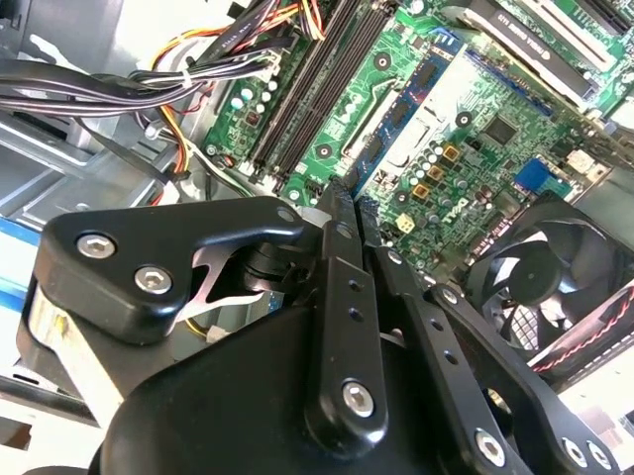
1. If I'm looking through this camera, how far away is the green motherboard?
10.9 inches.
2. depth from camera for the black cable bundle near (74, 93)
7.2 inches.
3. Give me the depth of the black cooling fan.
9.1 inches.
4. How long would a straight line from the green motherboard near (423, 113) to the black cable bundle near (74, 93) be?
8.4 inches.
